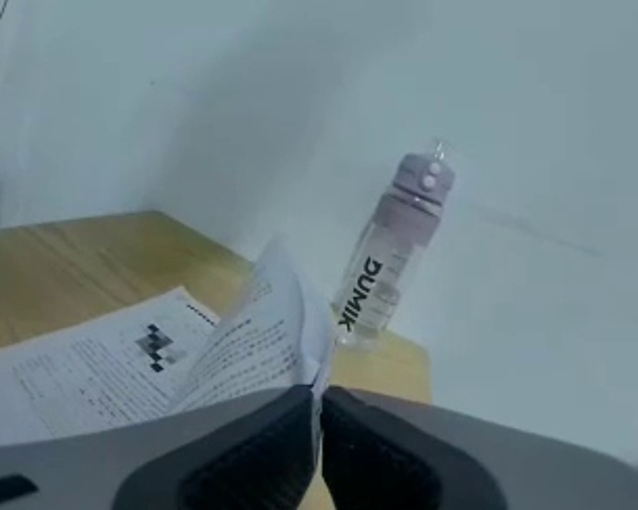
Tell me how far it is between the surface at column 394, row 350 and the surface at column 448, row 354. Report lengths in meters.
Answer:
About 0.108 m, straight-line.
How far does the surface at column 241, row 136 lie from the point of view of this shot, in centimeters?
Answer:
Somewhere near 54.5 cm.
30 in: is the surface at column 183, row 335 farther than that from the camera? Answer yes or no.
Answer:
No
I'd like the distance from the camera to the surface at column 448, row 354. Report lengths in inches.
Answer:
It's about 20.3 in away.
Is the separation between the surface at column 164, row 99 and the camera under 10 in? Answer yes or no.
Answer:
No
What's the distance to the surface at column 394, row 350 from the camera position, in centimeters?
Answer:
49.0 cm.
